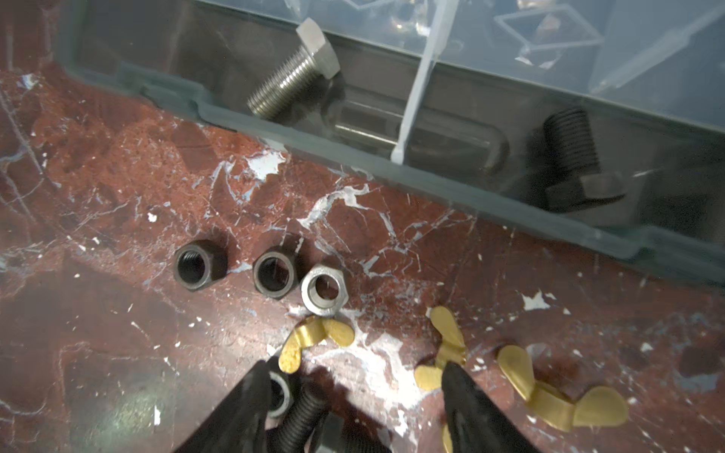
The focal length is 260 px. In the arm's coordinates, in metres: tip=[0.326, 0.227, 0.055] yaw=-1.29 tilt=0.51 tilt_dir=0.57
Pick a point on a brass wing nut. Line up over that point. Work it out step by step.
Brass wing nut: pixel (431, 376)
Where the gripper would land: (363, 330)
Offset right in the picture ≈ 0.034 m
Offset up in the picture ≈ -0.018 m
Picture right, in the arm's axes = (cos(yaw), sin(yaw)) = (cos(-1.29), sin(-1.29)) = (0.277, -0.961)
Picture up, in the arm's axes = (-sin(yaw), cos(yaw)) = (0.961, 0.277)
Move = offset right · picture right + offset up · picture up = 0.034 · (0.277, -0.961) + (-0.018) · (0.961, 0.277) = (-0.008, -0.038) m
Goal = tip + move = (0.326, 0.227) + (-0.008, -0.038) = (0.318, 0.189) m
Length of the move = √((-0.008)² + (-0.038)²) = 0.039 m
Lined up already (within 0.02 m)? 0.039 ≥ 0.02, so no
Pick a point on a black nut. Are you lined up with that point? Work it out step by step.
Black nut: pixel (281, 388)
Where the gripper would land: (363, 330)
Offset right in the picture ≈ -0.042 m
Offset up in the picture ≈ -0.027 m
Picture right, in the arm's axes = (cos(yaw), sin(yaw)) = (cos(-1.29), sin(-1.29)) = (0.277, -0.961)
Picture up, in the arm's axes = (-sin(yaw), cos(yaw)) = (0.961, 0.277)
Move = offset right · picture right + offset up · picture up = -0.042 · (0.277, -0.961) + (-0.027) · (0.961, 0.277) = (-0.038, 0.033) m
Goal = tip + move = (0.326, 0.227) + (-0.038, 0.033) = (0.288, 0.260) m
Length of the move = √((-0.038)² + 0.033²) = 0.050 m
Lined up (within 0.02 m)? 0.050 ≥ 0.02, so no
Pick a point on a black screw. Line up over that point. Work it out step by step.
Black screw: pixel (304, 415)
Where the gripper would land: (363, 330)
Offset right in the picture ≈ -0.028 m
Offset up in the picture ≈ -0.036 m
Picture right, in the arm's axes = (cos(yaw), sin(yaw)) = (cos(-1.29), sin(-1.29)) = (0.277, -0.961)
Picture up, in the arm's axes = (-sin(yaw), cos(yaw)) = (0.961, 0.277)
Move = offset right · picture right + offset up · picture up = -0.028 · (0.277, -0.961) + (-0.036) · (0.961, 0.277) = (-0.042, 0.017) m
Goal = tip + move = (0.326, 0.227) + (-0.042, 0.017) = (0.284, 0.244) m
Length of the move = √((-0.042)² + 0.017²) = 0.045 m
Lined up already (within 0.02 m)? 0.045 ≥ 0.02, so no
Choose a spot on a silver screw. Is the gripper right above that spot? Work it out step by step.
Silver screw: pixel (292, 73)
Where the gripper would land: (363, 330)
Offset right in the picture ≈ -0.033 m
Offset up in the picture ≈ 0.122 m
Picture right, in the arm's axes = (cos(yaw), sin(yaw)) = (cos(-1.29), sin(-1.29)) = (0.277, -0.961)
Picture up, in the arm's axes = (-sin(yaw), cos(yaw)) = (0.961, 0.277)
Move = offset right · picture right + offset up · picture up = -0.033 · (0.277, -0.961) + 0.122 · (0.961, 0.277) = (0.108, 0.066) m
Goal = tip + move = (0.326, 0.227) + (0.108, 0.066) = (0.434, 0.293) m
Length of the move = √(0.108² + 0.066²) = 0.127 m
Lined up (within 0.02 m)? 0.127 ≥ 0.02, so no
